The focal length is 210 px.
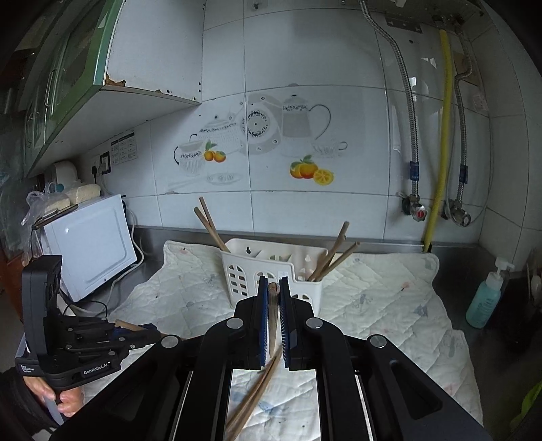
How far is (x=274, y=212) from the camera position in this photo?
51.6 centimetres

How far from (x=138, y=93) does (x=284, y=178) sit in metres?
0.38

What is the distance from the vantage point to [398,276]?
44.0cm

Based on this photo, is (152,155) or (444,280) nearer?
(444,280)

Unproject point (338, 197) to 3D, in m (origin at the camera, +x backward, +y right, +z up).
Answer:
(-0.460, 0.157, 0.077)

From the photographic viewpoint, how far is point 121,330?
6.58 inches

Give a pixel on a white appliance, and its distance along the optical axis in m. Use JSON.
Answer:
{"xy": [91, 244], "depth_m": 0.447}

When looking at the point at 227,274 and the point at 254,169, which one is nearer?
the point at 227,274

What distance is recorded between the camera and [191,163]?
1.729 ft

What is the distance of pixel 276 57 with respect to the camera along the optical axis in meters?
0.37

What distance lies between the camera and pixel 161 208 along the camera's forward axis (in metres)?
0.61

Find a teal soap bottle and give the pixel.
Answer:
[484, 299]

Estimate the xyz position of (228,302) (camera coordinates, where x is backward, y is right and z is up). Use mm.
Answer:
(-452, -96, -164)

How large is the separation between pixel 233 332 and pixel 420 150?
0.51m

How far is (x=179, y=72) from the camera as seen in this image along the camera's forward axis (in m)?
0.35

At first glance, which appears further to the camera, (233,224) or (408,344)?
(233,224)

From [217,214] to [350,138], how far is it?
39.2 centimetres

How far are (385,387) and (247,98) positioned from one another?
537mm

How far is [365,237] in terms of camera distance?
475 mm
